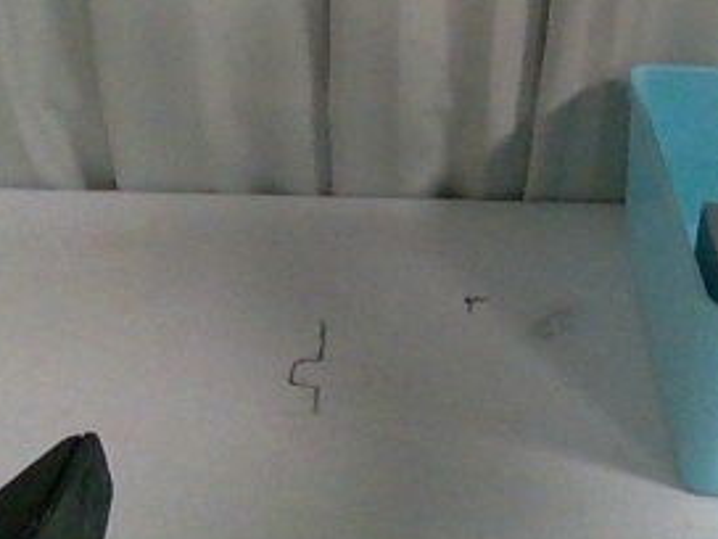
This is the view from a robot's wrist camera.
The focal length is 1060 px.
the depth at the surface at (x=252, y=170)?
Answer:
65.8cm
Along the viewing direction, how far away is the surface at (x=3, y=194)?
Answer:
67.1cm
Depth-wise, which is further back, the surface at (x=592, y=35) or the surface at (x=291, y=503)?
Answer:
The surface at (x=592, y=35)
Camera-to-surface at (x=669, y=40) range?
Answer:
57.7cm
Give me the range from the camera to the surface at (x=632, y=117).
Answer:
57.1cm
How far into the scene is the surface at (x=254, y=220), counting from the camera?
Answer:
64.4cm
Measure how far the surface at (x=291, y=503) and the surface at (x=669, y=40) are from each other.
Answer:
32.7cm
